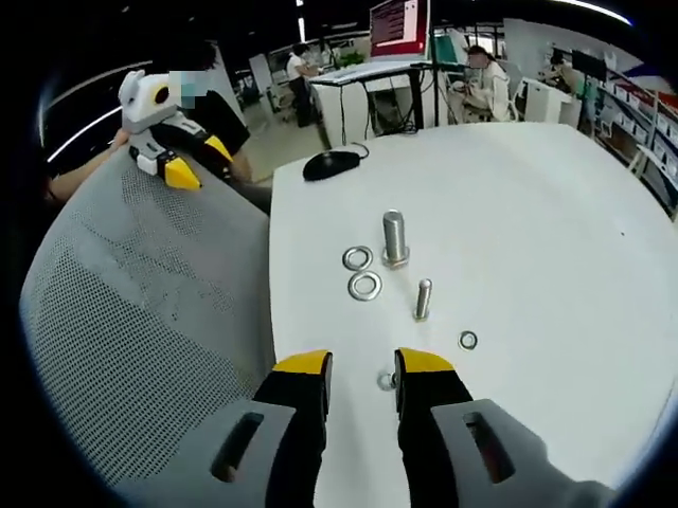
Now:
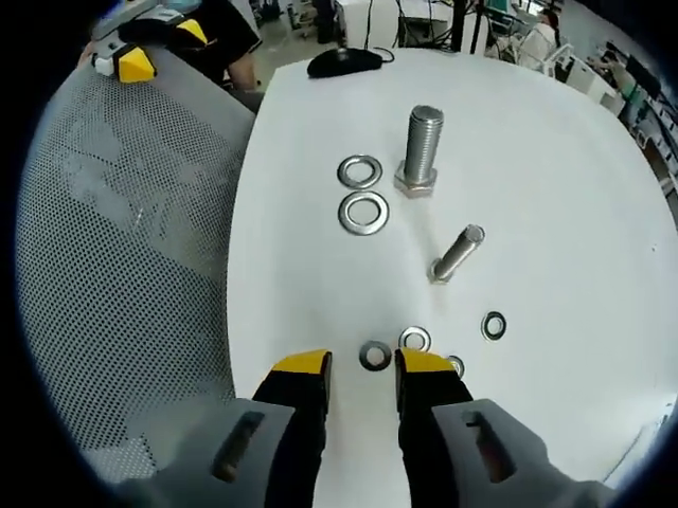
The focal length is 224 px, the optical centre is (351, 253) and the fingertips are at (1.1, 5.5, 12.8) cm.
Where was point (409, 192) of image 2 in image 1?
[393, 266]
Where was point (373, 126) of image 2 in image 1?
[360, 221]
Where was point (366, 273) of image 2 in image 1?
[372, 324]
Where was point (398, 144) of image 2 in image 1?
[380, 234]
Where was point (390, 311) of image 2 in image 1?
[391, 345]
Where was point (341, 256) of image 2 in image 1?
[354, 316]
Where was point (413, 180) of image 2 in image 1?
[394, 258]
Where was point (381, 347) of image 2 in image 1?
[390, 373]
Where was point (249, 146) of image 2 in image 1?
[270, 248]
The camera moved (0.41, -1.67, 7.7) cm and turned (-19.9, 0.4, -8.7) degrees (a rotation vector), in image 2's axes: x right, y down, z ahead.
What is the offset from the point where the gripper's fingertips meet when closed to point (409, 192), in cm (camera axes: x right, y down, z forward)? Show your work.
In image 1: (393, 266)
Lens distortion: too large to triangulate
Depth ≈ 15.4 cm
Right of the camera ≈ 4.2 cm
Down from the camera ≈ -4.5 cm
Offset = (right, down, depth) - fingertips = (4.2, -4.5, 15.4) - (1.1, 5.5, 12.8) = (3.1, -10.0, 2.6) cm
Between the fingers? no
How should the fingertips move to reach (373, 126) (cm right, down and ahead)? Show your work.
In image 1: (360, 221)
Lens distortion: too large to triangulate
Depth ≈ 19.3 cm
Right of the camera ≈ 2.1 cm
Down from the camera ≈ -12.5 cm
Offset = (right, down, depth) - fingertips = (2.1, -12.5, 19.3) - (1.1, 5.5, 12.8) = (1.0, -18.0, 6.5) cm
Between the fingers? no
